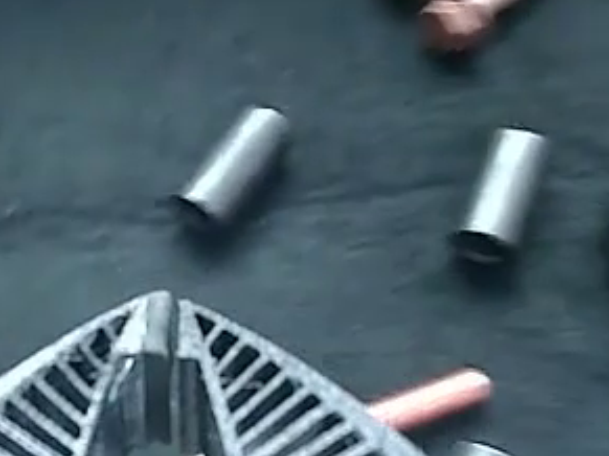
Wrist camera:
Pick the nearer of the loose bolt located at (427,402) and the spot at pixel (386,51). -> loose bolt located at (427,402)
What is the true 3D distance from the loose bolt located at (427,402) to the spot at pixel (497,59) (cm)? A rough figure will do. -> 13
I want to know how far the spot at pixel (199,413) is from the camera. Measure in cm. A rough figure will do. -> 12
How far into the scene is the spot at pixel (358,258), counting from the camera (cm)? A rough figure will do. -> 28
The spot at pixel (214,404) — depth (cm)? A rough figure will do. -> 11
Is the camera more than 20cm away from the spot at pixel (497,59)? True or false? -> true
